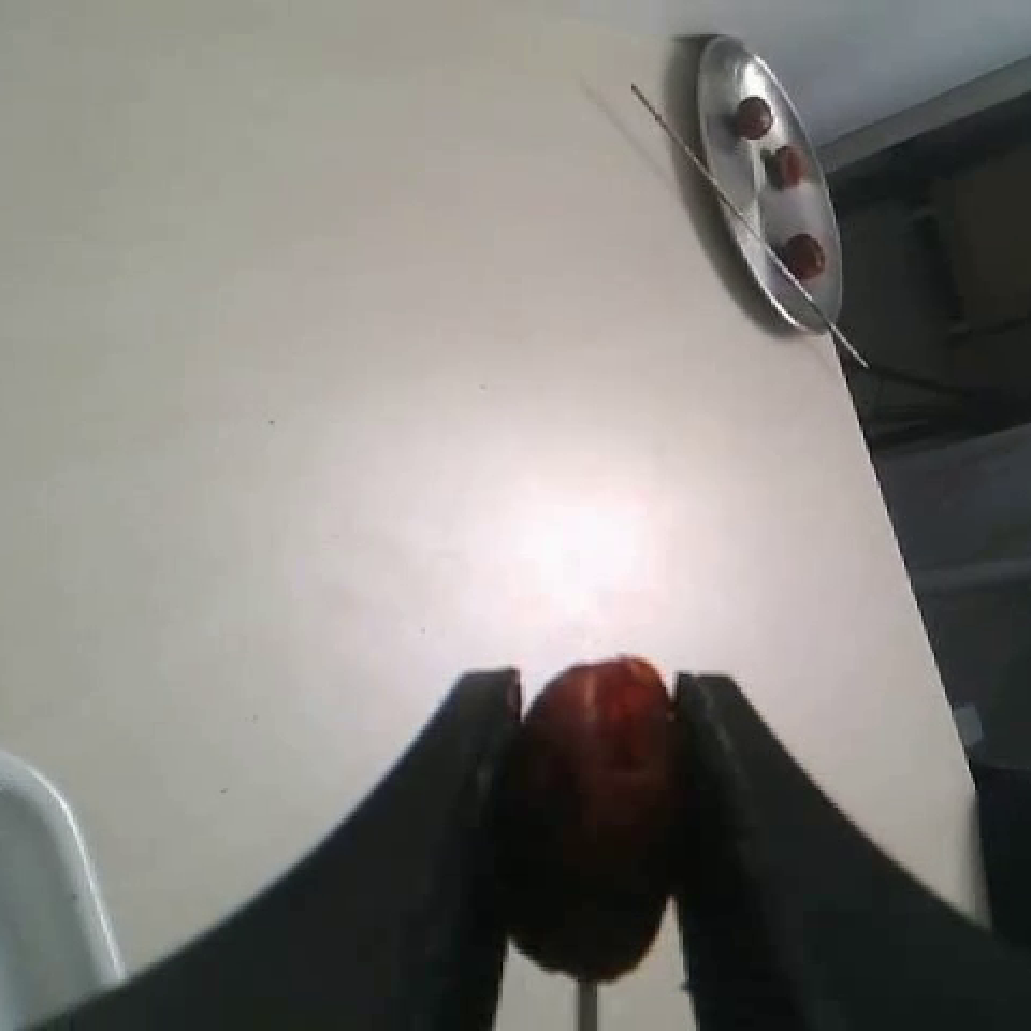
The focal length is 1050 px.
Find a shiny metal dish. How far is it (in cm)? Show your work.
Position in the image: (733, 76)
Edge pixels: (706, 47), (838, 312)
Span in pixels = √((838 − 706)² + (312 − 47)²) = 296 px
Physical span ≈ 20.3 cm
Distance from the camera = focal length × physical span / span in pixels = 1050 × 20.3 / 296 = 72.0 cm
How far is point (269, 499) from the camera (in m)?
0.314
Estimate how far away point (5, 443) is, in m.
0.254
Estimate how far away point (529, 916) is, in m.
0.102
